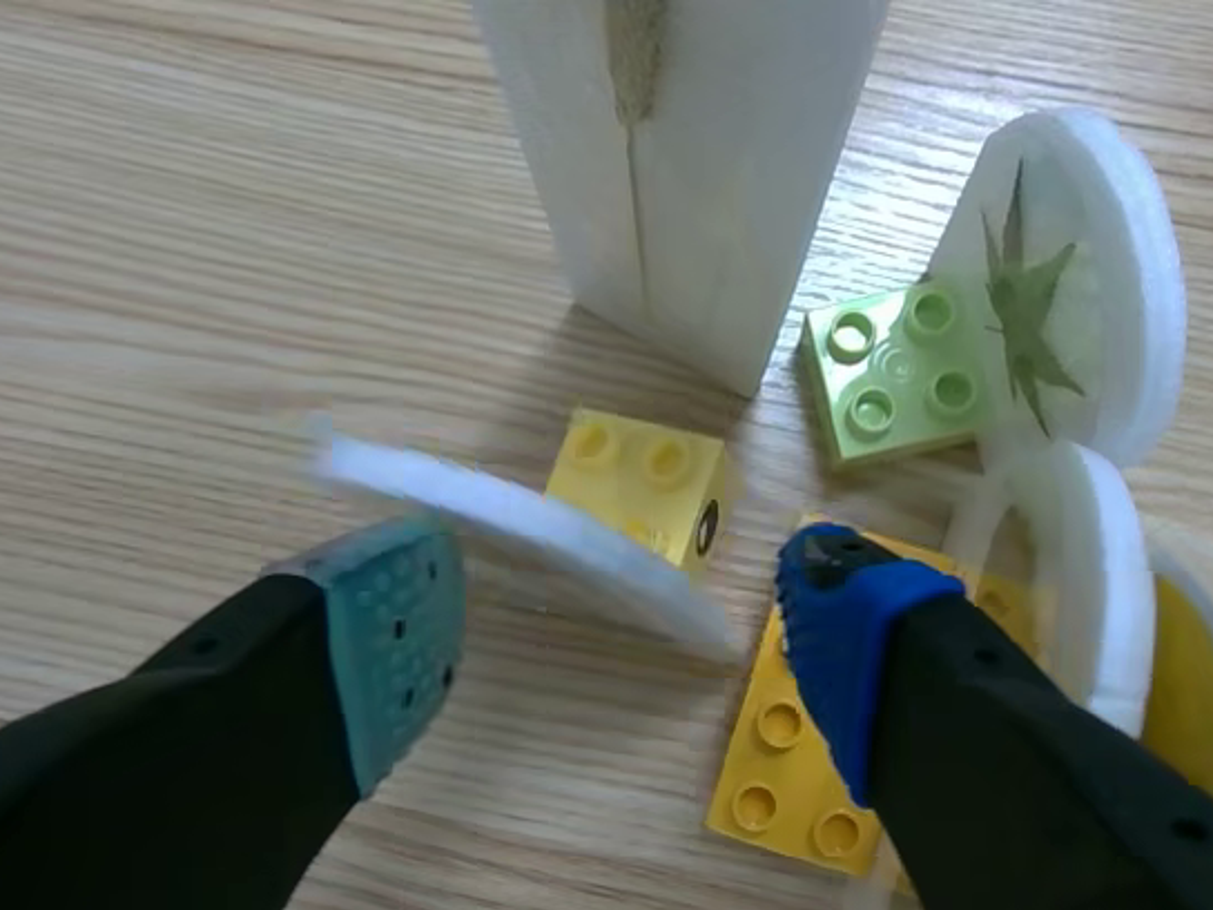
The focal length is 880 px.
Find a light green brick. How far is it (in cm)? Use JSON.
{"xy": [890, 357], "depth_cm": 17.8}
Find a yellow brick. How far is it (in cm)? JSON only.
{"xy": [656, 480], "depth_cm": 16.8}
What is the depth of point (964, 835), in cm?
9.9
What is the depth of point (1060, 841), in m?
0.080
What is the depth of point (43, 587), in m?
0.195
